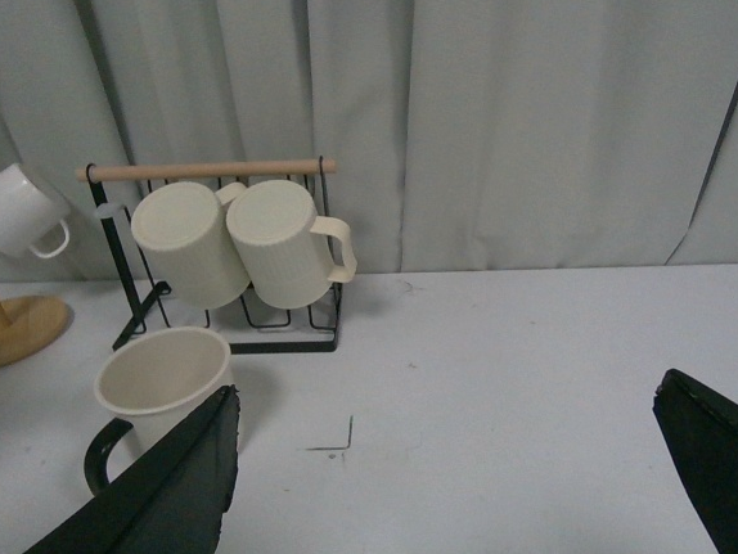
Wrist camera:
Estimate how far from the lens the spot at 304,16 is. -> Approx. 45.7 centimeters
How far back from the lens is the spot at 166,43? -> Approx. 46.9 centimeters
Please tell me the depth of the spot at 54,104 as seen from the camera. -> Approx. 50.5 centimeters
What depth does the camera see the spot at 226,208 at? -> Approx. 44.9 centimeters
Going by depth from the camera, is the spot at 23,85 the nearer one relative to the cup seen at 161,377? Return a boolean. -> False
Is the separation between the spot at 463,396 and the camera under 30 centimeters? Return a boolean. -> False
